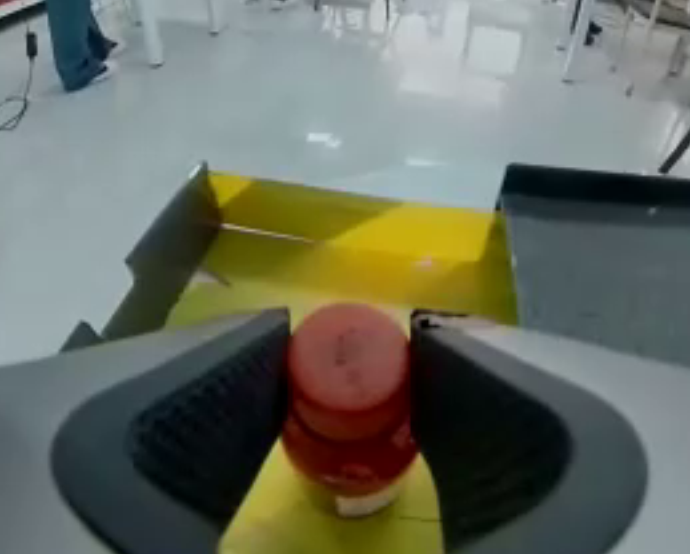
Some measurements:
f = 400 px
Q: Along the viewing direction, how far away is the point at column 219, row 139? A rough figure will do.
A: roughly 1.5 m
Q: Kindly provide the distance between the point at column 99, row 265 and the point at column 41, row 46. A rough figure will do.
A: roughly 2.2 m
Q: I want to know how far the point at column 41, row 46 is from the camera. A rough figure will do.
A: roughly 2.1 m
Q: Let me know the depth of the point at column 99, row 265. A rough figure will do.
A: roughly 1.1 m
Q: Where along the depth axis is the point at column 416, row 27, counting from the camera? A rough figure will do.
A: roughly 2.2 m
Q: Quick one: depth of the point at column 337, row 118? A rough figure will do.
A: roughly 1.6 m
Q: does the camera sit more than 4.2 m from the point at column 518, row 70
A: no
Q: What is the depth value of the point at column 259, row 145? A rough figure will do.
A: roughly 1.5 m
